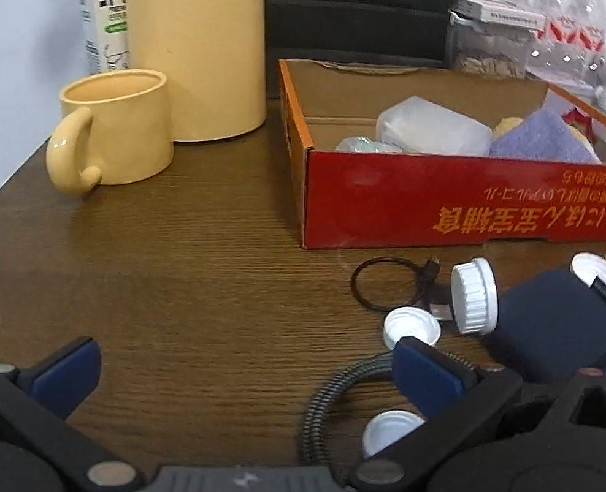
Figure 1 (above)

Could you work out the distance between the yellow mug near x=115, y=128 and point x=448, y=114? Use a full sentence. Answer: The 3D distance between the yellow mug near x=115, y=128 and point x=448, y=114 comes to 27.6cm.
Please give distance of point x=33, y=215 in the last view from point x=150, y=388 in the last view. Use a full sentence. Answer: A string stretched from point x=33, y=215 in the last view to point x=150, y=388 in the last view would measure 20.3cm.
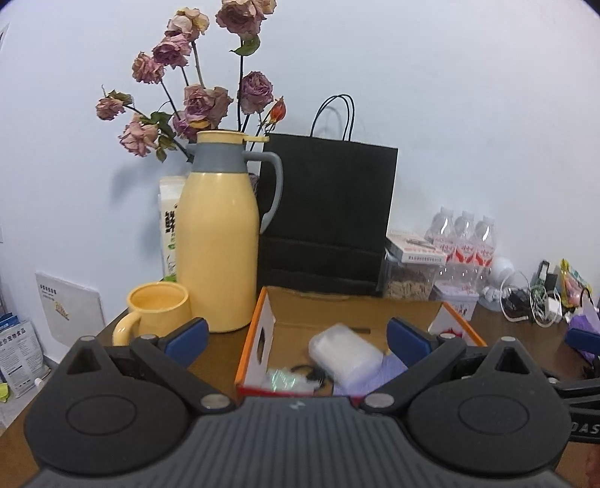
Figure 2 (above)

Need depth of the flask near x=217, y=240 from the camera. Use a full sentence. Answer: The distance between the lens and the flask near x=217, y=240 is 39.5cm.
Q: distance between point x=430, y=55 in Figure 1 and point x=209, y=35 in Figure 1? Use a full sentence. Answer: The distance of point x=430, y=55 in Figure 1 from point x=209, y=35 in Figure 1 is about 29.6cm.
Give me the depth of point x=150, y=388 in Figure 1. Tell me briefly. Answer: Point x=150, y=388 in Figure 1 appears at a camera distance of 20.4cm.
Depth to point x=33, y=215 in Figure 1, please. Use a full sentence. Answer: The estimated depth of point x=33, y=215 in Figure 1 from the camera is 31.9cm.
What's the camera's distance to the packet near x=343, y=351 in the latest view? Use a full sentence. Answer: The camera sees the packet near x=343, y=351 in the latest view at a depth of 33.9cm.
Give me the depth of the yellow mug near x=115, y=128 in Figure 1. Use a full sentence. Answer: The photo places the yellow mug near x=115, y=128 in Figure 1 at a depth of 33.1cm.
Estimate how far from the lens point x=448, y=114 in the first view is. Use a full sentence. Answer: The distance between the lens and point x=448, y=114 in the first view is 37.0cm.
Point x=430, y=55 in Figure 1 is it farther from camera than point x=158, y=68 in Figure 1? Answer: yes
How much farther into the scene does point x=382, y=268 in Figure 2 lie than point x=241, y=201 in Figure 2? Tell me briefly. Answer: Depth-wise, point x=382, y=268 in Figure 2 exceeds point x=241, y=201 in Figure 2 by 15.1cm.
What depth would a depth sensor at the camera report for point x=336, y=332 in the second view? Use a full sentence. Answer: The photo places point x=336, y=332 in the second view at a depth of 37.4cm.
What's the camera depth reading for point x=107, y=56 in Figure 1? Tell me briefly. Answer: From the lens, point x=107, y=56 in Figure 1 is about 45.3cm away.
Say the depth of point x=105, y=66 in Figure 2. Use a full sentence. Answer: Along the camera's viewing axis, point x=105, y=66 in Figure 2 is 54.7cm out.
